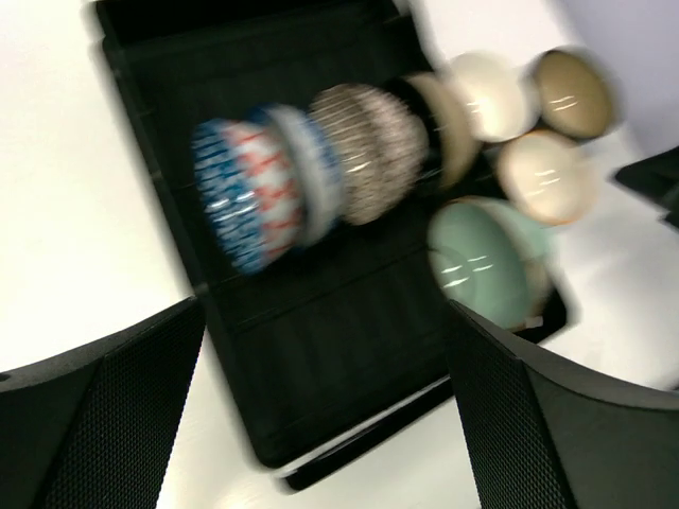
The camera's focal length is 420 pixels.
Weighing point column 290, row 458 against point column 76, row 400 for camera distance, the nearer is point column 76, row 400.
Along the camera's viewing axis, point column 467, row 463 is 410mm out.
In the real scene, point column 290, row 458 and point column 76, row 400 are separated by 292mm, point to point.
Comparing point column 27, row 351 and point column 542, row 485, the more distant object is point column 27, row 351.
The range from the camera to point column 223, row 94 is 408mm.
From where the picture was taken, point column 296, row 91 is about 430mm away.
